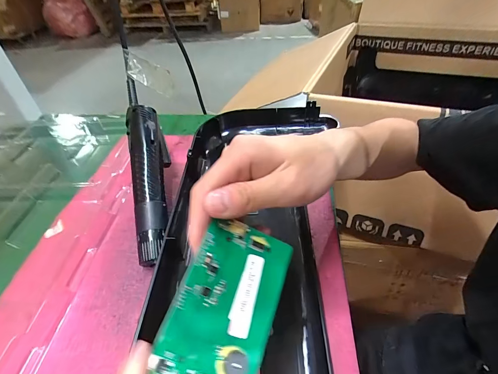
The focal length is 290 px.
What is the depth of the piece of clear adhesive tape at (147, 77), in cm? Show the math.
Edge pixels: (127, 63), (174, 87)
True size parallel to the image plane ≈ 6.7 cm
Size in pixels = √((174 - 127)² + (87 - 63)²) = 53 px
Depth = focal length · true size / size in pixels = 290 · 6.7 / 53 = 36.7 cm
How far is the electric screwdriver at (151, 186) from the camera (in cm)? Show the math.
Edge pixels: (138, 104), (153, 265)
True size parallel to the image plane ≈ 18.5 cm
Size in pixels = √((153 - 138)² + (265 - 104)²) = 162 px
Depth = focal length · true size / size in pixels = 290 · 18.5 / 162 = 33.1 cm
